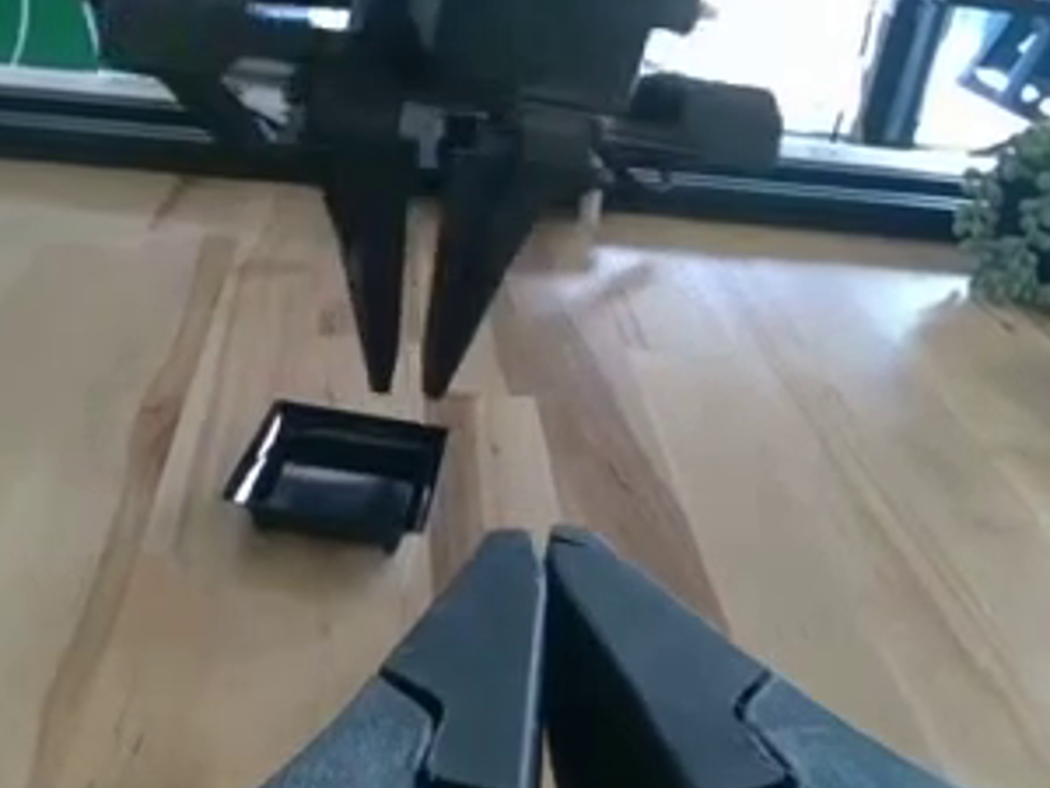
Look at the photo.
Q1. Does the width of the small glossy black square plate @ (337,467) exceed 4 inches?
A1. No

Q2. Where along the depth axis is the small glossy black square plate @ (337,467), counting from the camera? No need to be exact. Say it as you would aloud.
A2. Fifteen inches

